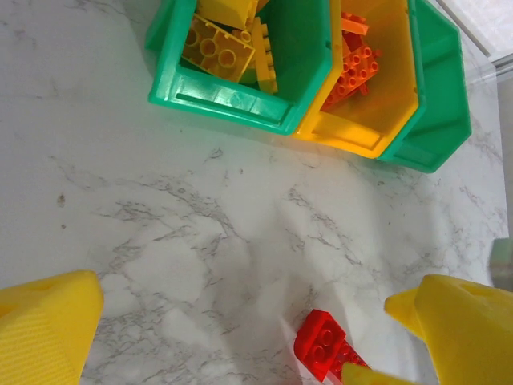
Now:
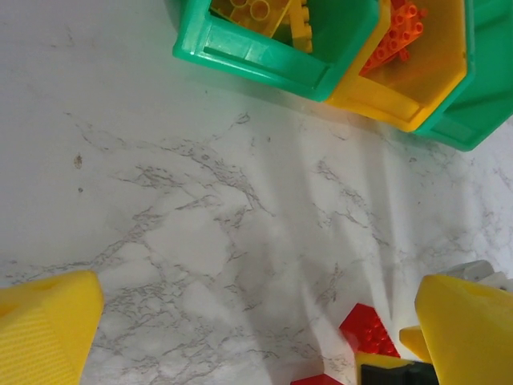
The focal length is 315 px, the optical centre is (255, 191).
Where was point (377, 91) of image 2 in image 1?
[339, 124]
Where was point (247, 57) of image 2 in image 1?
[216, 100]
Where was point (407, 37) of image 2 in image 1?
[364, 74]
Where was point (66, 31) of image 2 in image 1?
[50, 83]
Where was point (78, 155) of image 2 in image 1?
[61, 194]
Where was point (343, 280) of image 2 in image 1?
[318, 300]
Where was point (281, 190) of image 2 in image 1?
[255, 218]
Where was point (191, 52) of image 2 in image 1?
[165, 98]
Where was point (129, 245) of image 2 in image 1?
[109, 276]
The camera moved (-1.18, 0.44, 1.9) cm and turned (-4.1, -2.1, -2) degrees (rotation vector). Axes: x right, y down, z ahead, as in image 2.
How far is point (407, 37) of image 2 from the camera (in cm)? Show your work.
In image 1: (364, 74)
Lens distortion: small
Without the rotation = (364, 74) rotated by (4.1, 2.1, 2) degrees = (385, 50)
Shift in x = 385 - 407 = -22 px
Pixels from centre = 385 - 255 = 130 px
Depth = (focal length · move right - pixels from centre · move ahead) / shift = (315 · (-1.18) - 130 · 1.9) / (-22) = (-371.7 - 247) / (-22) = -618.7 / (-22) = 28.1 cm
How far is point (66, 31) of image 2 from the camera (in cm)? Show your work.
In image 1: (50, 83)
Lens distortion: small
Without the rotation = (50, 83) rotated by (4.1, 2.1, 2) degrees = (65, 53)
Shift in y = 53 - 31 = 22 px
Pixels from centre = 53 - 191 = -138 px
Depth = (focal length · move down - pixels from centre · move ahead) / shift = (315 · 0.44 - (-138) · 1.9) / 22 = (138.6 - (-262.2)) / 22 = 400.8 / 22 = 18.2 cm
